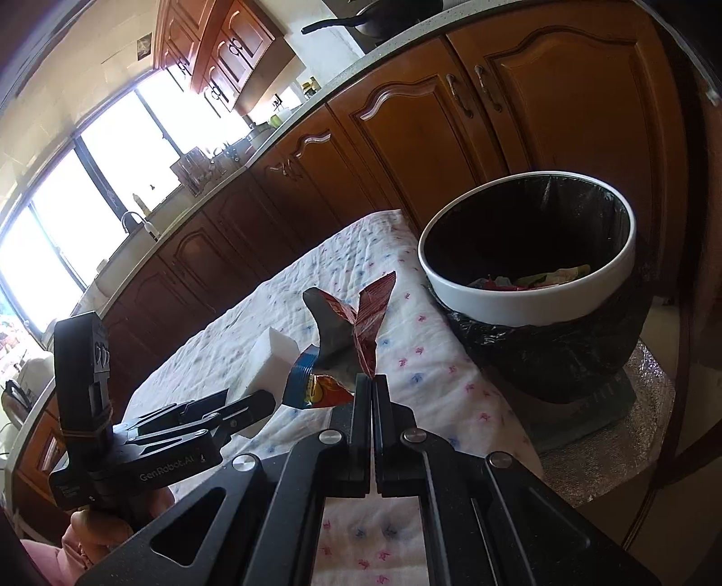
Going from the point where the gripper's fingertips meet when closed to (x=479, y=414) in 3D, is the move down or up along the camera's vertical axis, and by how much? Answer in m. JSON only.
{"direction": "down", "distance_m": 0.025}

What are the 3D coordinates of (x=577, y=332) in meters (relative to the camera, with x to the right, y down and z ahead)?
(0.139, 0.015, 0.144)

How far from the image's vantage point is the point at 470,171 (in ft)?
2.00

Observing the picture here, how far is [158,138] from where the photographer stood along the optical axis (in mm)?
1398

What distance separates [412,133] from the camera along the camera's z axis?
0.62 metres

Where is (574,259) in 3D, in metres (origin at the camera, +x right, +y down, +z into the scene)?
(0.242, -0.058, 0.254)

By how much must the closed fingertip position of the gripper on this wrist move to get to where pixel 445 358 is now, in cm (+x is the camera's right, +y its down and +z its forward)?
(5.3, -0.3, 5.4)

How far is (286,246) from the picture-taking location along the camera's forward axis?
1624 millimetres

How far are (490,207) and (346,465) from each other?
12.08 inches

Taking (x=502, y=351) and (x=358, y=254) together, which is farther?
(x=358, y=254)

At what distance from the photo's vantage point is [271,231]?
5.089 ft

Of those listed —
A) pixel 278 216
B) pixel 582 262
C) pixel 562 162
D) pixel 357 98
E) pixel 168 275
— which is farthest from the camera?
pixel 278 216

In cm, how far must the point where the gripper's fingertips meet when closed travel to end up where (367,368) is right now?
0.8

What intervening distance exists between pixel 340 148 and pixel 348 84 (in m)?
0.27

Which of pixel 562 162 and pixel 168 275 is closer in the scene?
pixel 562 162

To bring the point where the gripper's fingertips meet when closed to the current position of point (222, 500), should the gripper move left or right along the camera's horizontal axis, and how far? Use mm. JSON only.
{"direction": "left", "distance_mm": 40}

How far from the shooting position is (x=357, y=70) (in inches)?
20.33

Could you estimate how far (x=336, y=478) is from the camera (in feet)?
0.23

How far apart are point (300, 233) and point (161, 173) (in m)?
1.26

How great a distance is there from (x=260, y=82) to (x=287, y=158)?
34.33 inches

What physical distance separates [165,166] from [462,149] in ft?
6.85

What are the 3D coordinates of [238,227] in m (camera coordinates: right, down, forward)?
(-0.738, -0.469, 1.430)

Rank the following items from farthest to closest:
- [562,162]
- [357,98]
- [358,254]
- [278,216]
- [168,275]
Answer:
[278,216] > [168,275] > [357,98] > [562,162] > [358,254]

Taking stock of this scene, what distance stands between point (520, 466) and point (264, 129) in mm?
1896

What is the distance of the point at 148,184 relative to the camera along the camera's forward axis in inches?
55.87

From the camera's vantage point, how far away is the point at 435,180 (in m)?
0.71

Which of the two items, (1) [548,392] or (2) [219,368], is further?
(2) [219,368]
